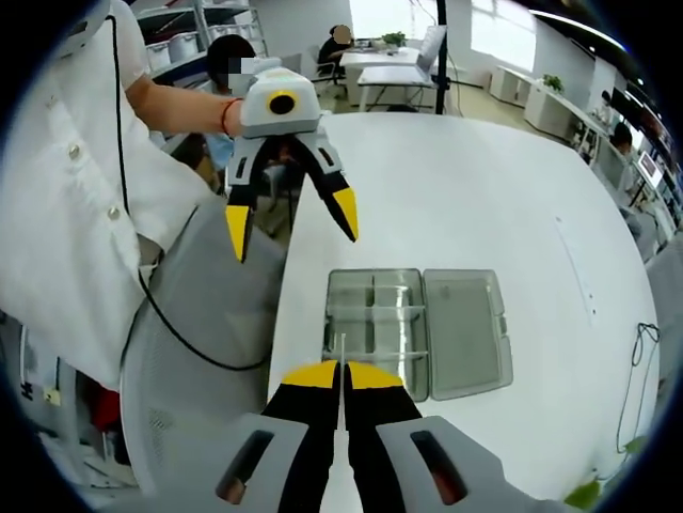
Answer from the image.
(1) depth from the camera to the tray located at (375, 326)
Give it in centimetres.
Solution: 28.1 cm or so.
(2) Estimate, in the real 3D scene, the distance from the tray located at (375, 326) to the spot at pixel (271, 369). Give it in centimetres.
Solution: Looks like 14.9 cm.
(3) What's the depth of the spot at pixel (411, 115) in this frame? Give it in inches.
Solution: I'd say 23.5 in.
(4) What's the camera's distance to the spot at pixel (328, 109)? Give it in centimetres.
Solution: Maybe 235.1 cm.
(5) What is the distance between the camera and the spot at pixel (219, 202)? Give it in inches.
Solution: Depth: 10.2 in.
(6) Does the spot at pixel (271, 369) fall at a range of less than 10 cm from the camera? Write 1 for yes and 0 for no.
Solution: 0
